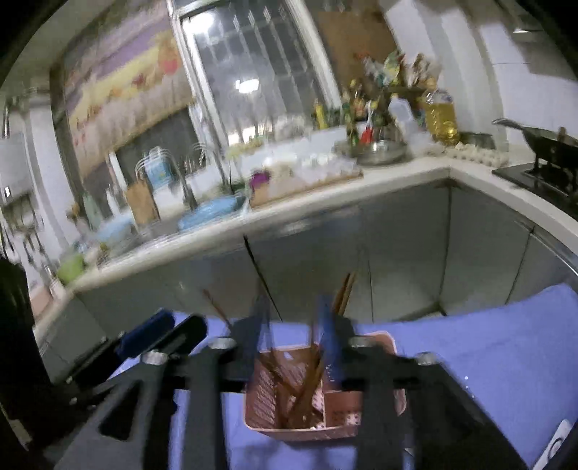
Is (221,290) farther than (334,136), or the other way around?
(334,136)

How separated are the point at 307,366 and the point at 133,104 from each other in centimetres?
152.7

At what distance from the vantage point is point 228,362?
7.2 centimetres

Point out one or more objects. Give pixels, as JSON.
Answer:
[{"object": "basket", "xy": [391, 347]}]

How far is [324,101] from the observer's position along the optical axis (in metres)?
1.022

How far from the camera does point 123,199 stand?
114.5 centimetres

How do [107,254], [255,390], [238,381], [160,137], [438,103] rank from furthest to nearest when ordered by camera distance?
1. [160,137]
2. [107,254]
3. [438,103]
4. [255,390]
5. [238,381]

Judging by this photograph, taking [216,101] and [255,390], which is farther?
[216,101]

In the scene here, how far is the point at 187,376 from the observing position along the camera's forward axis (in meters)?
0.060

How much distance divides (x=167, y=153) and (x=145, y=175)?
0.193 meters

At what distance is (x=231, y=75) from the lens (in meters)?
1.006

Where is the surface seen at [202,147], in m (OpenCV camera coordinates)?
(-0.495, -0.557, 1.079)

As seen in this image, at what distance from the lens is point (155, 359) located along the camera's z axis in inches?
2.45

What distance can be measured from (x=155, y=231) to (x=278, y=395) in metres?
0.991

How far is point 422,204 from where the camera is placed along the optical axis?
67.5cm

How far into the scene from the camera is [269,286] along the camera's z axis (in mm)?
795

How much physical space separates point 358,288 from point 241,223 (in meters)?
0.501

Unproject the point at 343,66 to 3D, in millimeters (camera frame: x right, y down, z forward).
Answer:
(279, -989, 893)
